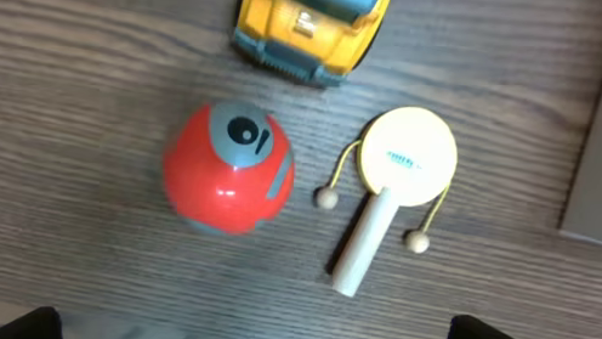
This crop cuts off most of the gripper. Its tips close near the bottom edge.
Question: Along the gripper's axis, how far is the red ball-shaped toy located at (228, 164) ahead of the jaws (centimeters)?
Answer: 6.6 cm in the pointing direction.

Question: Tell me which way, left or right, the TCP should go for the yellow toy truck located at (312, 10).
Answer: I'd say right.

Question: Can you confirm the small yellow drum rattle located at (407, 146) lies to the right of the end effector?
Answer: Yep.

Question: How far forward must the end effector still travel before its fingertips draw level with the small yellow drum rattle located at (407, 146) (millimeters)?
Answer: 118 mm forward.

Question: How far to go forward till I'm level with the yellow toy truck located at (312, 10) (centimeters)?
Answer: 9.8 cm from the fingertips.

